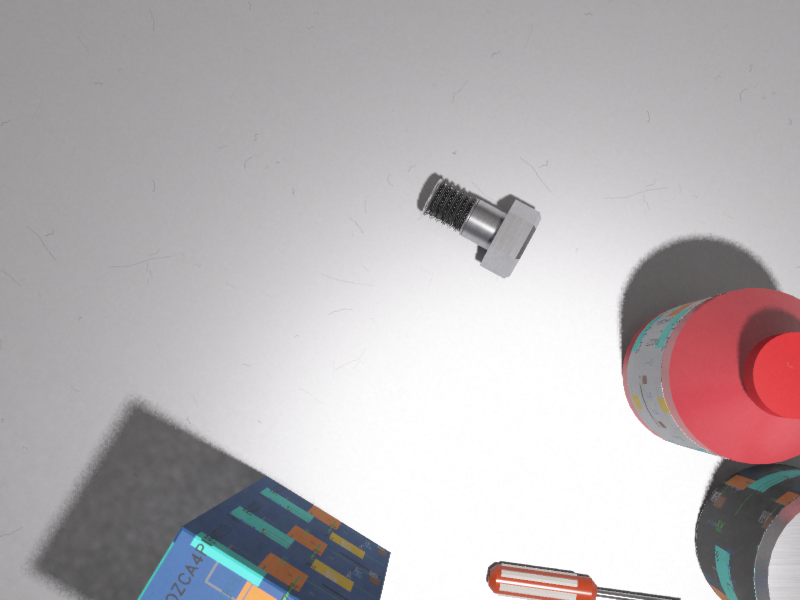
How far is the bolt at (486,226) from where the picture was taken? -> 0.551 meters
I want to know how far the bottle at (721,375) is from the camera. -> 0.435 meters
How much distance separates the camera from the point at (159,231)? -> 0.580 meters
